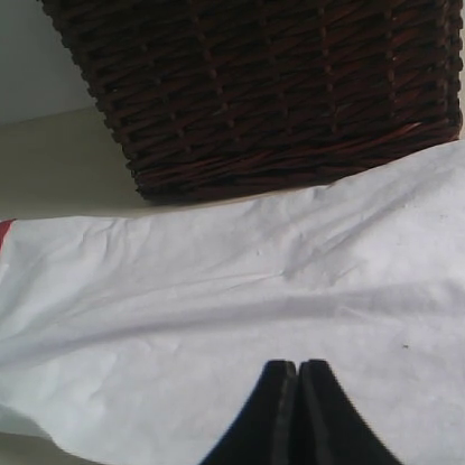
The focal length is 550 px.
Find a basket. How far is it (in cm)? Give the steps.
Position in the image: (275, 91)
Edges: (96, 101), (458, 101)
Span in pixels = 458 - 96 = 362 px
True span ≈ 27.8 cm
Distance = focal length · true span / span in pixels = 550 · 27.8 / 362 = 42.2 cm
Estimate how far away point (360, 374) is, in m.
0.307
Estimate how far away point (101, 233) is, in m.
0.455
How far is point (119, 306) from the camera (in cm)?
37.5
